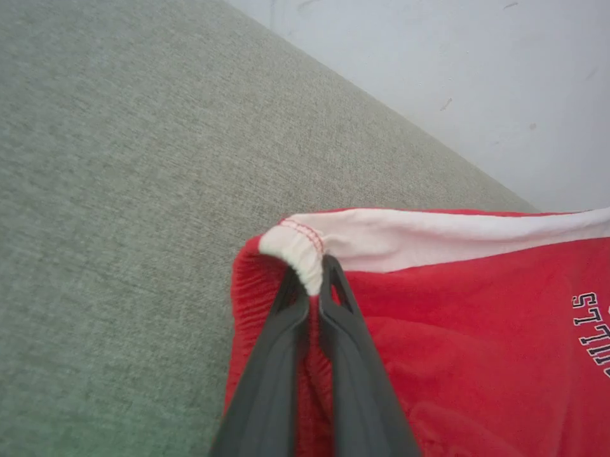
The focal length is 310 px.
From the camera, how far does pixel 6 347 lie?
3.39 inches

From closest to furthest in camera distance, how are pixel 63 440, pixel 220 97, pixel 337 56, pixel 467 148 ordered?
pixel 63 440
pixel 220 97
pixel 337 56
pixel 467 148

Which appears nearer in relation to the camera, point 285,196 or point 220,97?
point 285,196

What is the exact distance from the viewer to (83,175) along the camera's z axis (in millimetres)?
118

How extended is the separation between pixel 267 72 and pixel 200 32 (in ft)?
0.164

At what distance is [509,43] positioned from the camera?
356 millimetres

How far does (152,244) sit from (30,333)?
0.135 feet

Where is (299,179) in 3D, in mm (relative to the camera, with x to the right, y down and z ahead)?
(-3, -26, 165)

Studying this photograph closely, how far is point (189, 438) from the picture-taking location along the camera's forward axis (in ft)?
0.304

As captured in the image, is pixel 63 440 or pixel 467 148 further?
pixel 467 148

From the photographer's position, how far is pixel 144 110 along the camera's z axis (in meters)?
0.146

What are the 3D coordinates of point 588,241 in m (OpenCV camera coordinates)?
(0.219, 0.010, 0.226)

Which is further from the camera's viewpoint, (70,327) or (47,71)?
(47,71)

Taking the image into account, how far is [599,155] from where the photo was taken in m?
0.436

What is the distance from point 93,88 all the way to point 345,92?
187 millimetres

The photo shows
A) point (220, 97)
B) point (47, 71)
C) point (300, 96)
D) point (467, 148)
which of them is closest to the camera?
point (47, 71)

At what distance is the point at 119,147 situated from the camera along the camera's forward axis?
0.130 meters

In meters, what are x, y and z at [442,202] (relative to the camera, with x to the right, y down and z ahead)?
(0.100, -0.019, 0.223)

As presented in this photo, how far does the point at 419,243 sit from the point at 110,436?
13.6 centimetres

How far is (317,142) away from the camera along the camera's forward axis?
0.191 meters

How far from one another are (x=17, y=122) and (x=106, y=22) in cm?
9.0

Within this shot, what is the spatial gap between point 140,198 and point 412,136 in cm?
23.4

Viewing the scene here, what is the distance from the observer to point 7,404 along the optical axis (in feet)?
0.266
